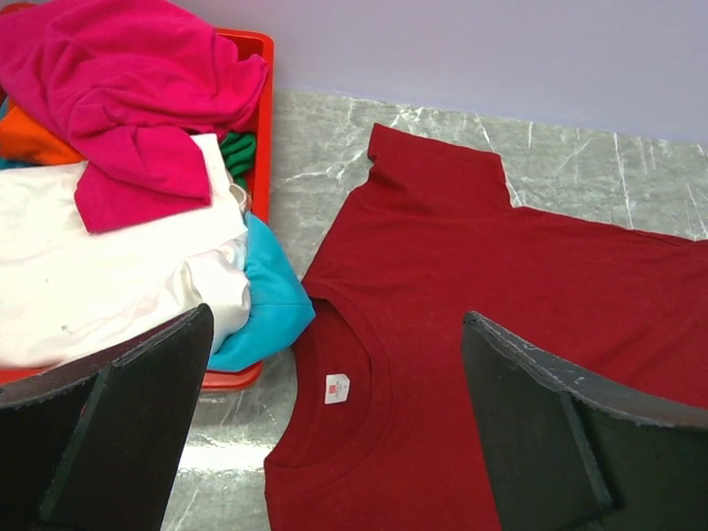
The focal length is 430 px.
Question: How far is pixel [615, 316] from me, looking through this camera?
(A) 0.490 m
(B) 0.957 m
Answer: A

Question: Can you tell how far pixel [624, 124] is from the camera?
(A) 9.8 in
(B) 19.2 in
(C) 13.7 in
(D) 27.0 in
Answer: D

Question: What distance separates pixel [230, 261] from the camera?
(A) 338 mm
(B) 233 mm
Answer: A

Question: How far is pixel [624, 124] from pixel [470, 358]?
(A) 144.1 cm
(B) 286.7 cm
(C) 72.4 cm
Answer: C

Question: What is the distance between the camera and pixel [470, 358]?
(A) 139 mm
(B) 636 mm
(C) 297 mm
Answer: A

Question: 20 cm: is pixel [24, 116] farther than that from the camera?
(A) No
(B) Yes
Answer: B

